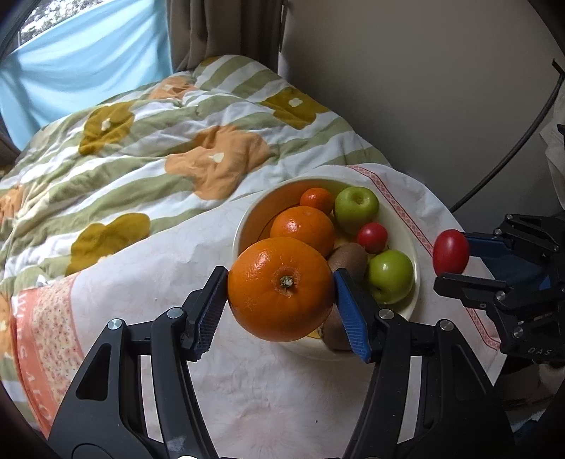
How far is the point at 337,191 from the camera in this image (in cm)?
25.6

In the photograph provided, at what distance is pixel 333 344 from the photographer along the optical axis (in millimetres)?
149

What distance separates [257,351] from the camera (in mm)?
171

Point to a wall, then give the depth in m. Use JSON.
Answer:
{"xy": [423, 88], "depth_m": 0.530}

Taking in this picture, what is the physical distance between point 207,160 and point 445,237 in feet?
1.759

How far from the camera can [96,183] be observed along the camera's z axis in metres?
0.441

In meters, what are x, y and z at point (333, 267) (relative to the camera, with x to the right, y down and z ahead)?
(0.043, 0.042, 0.175)

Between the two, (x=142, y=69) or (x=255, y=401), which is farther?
(x=142, y=69)

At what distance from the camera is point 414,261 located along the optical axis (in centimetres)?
20.7

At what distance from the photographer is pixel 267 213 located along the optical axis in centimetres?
23.1

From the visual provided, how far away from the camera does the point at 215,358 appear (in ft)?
0.529

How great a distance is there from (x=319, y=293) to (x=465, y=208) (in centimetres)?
80.3

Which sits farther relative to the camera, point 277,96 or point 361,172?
point 277,96

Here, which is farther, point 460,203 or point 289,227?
point 460,203

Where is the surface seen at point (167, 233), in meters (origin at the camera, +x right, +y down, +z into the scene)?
(-0.140, 0.021, 0.239)

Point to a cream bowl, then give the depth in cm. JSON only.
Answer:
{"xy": [409, 244], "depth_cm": 21.9}

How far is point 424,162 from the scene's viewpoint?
2.187 feet

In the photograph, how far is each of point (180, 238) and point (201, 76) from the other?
89.8 centimetres

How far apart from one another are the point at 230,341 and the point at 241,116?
0.608 metres
